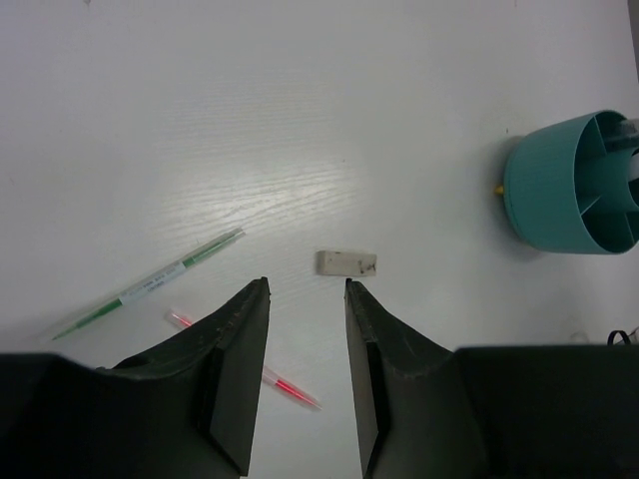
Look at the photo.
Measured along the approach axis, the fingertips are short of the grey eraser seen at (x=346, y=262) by 12.6 cm.
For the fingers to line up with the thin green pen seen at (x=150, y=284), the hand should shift 11.6 cm left.
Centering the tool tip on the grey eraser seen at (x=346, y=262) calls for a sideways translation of 2.9 cm right.
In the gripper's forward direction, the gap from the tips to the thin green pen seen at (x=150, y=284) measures 7.3 cm.
